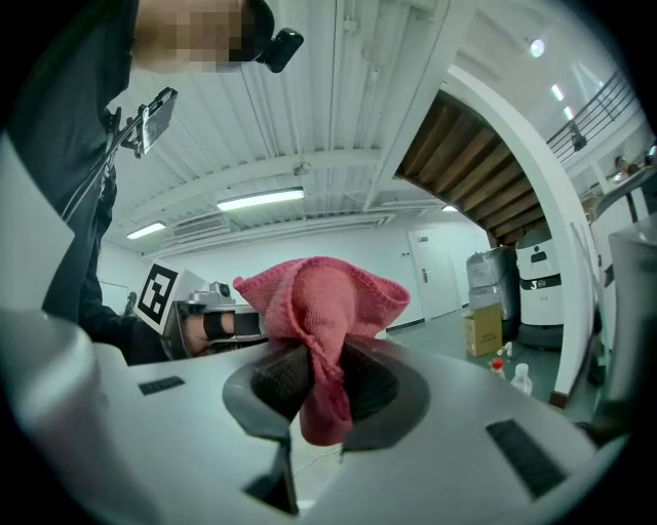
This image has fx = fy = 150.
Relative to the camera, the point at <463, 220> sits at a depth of 330 cm.
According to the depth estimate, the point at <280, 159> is 169 cm from the camera.
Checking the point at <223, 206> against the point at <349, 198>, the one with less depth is the point at <223, 206>.
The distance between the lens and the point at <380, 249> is 316 cm.
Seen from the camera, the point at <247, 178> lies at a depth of 169 cm.
